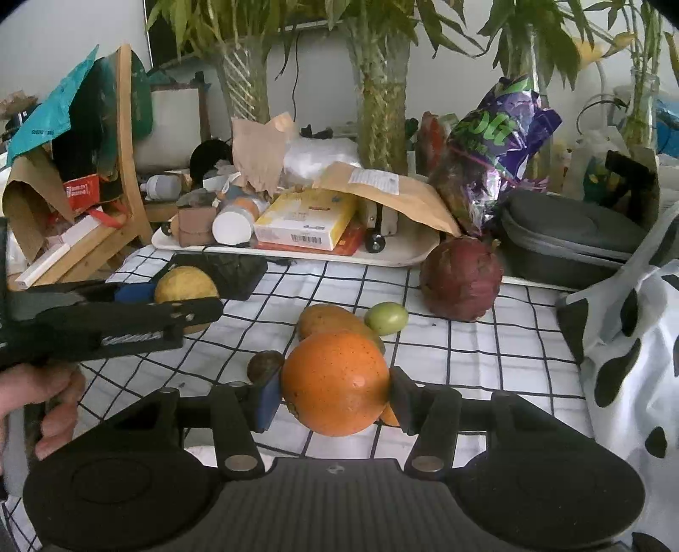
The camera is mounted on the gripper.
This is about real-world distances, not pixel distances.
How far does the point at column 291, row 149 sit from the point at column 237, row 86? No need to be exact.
They're about 147 mm apart.
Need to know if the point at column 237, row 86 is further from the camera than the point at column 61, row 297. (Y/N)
Y
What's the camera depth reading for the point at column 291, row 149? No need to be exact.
Maybe 461 mm.
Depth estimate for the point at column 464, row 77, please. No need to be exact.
Roughly 688 mm from the viewpoint.
